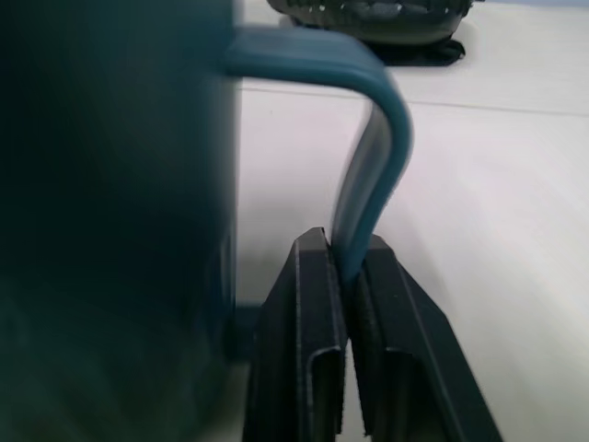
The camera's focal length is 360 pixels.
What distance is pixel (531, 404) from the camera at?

104 millimeters.

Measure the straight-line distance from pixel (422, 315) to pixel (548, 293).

106 millimeters.

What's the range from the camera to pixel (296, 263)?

71 millimeters.

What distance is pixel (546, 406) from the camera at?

104 millimeters.

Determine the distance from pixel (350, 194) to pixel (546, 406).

91 millimeters.

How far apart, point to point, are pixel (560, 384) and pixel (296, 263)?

99 millimeters.

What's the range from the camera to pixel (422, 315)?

63 millimeters.

